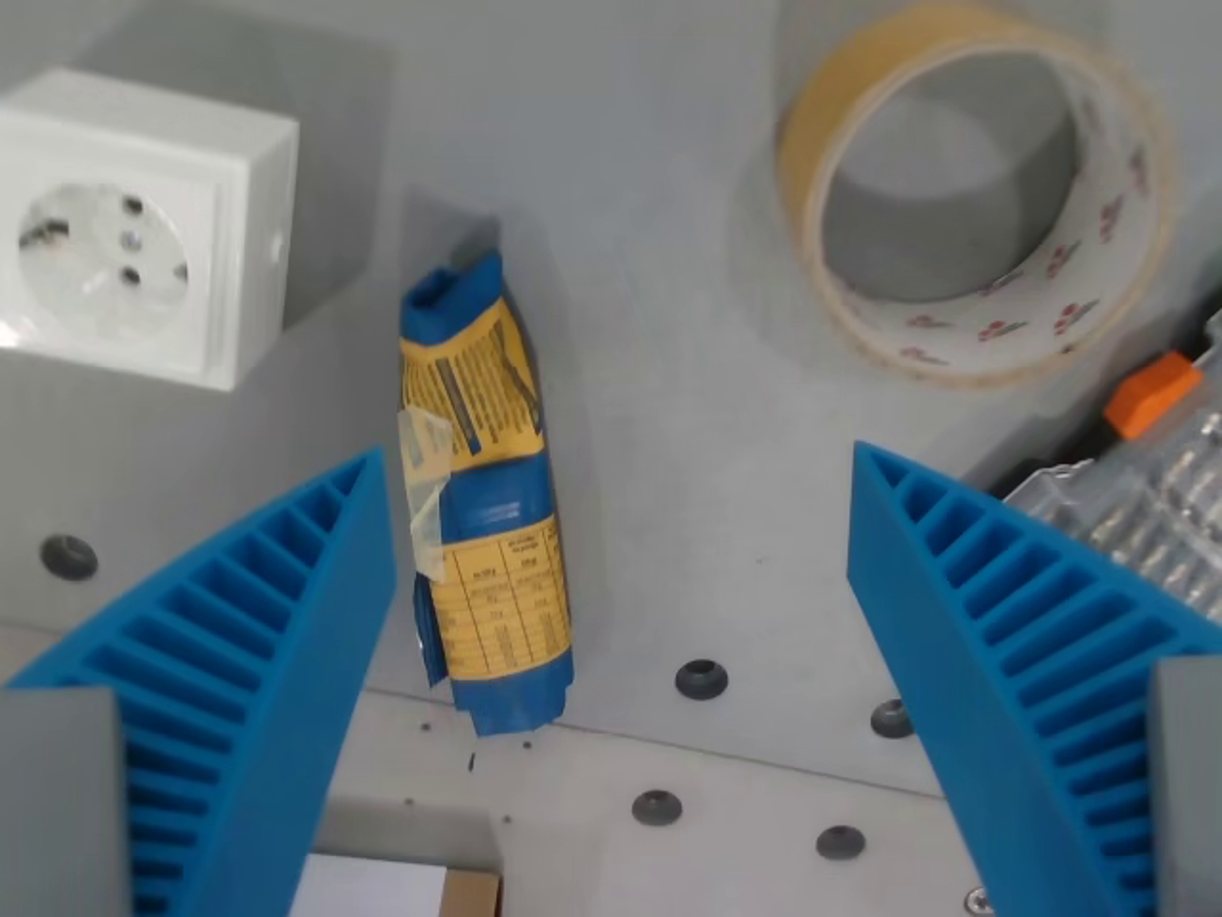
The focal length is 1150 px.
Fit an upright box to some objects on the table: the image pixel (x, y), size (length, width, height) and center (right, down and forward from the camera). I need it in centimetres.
- masking tape roll: [1108, 243], [8.4, 8.1, 5.0], [8.7, -6.8, 29.1] cm
- blue and yellow packet: [497, 621], [14.7, 4.5, 3.6], [-3.9, 1.5, 34.2] cm

